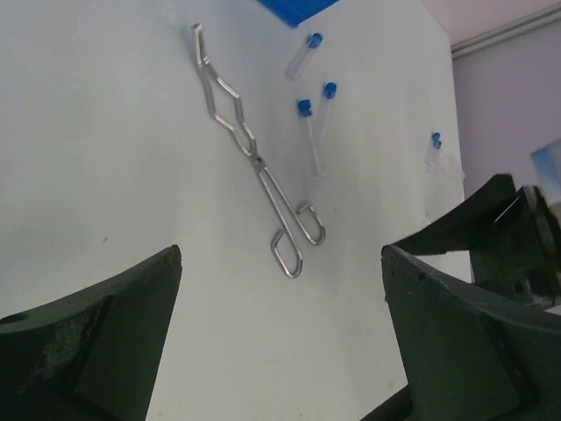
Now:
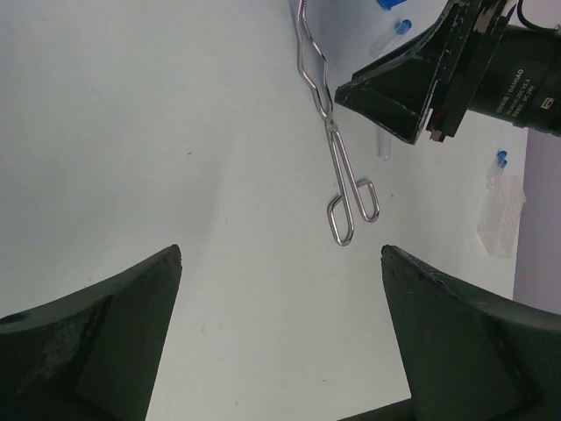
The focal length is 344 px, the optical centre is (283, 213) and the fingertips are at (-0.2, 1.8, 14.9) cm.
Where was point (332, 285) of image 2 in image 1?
[291, 320]
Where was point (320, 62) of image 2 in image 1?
[233, 101]
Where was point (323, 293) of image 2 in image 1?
[282, 331]
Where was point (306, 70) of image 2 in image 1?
[219, 113]
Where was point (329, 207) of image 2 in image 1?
[272, 243]
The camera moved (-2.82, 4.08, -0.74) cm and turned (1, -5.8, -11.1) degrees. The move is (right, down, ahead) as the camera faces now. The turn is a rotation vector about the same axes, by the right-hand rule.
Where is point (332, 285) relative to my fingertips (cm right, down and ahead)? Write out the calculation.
Same point in image 1: (291, 320)
Lens distortion: small
Without the rotation = (291, 320) rotated by (-1, 5.8, 11.1) degrees = (304, 330)
Parallax in y = 330 - 285 = 45 px
Pixels from centre = 330 - 213 = 117 px
Depth = (focal length · move down - pixels from centre · move ahead) / parallax = (344 · 4.08 - 117 · (-0.74)) / 45 = (1403.52 - (-86.58)) / 45 = 1490.1 / 45 = 33.1 cm
Right of the camera = (x - centre x) · depth / focal length = (332 - 283) · 33.1 / 344 = 4.7 cm
Down from the camera = (y - centre y) · depth / focal length = (285 - 213) · 33.1 / 344 = 6.9 cm
From the fingertips = (right, down, depth) - fingertips = (4.7, 6.9, 33.1) - (-0.2, 1.8, 14.9) = (4.9, 5.1, 18.2) cm
Would closing now pinch that exact spot? no
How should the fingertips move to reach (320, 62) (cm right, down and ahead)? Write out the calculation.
Same point in image 1: (233, 101)
Lens distortion: small
Without the rotation = (233, 101) rotated by (-1, 5.8, 11.1) degrees = (290, 104)
Parallax in y = 104 - 62 = 42 px
Pixels from centre = 104 - 213 = -109 px
Depth = (focal length · move down - pixels from centre · move ahead) / parallax = (344 · 4.08 - (-109) · (-0.74)) / 42 = (1403.52 - 80.66) / 42 = 1322.86 / 42 = 31.5 cm
Right of the camera = (x - centre x) · depth / focal length = (320 - 283) · 31.5 / 344 = 3.4 cm
Down from the camera = (y - centre y) · depth / focal length = (62 - 213) · 31.5 / 344 = -13.8 cm
From the fingertips = (right, down, depth) - fingertips = (3.4, -13.8, 31.5) - (-0.2, 1.8, 14.9) = (3.6, -15.6, 16.6) cm
Would closing now pinch that exact spot? no
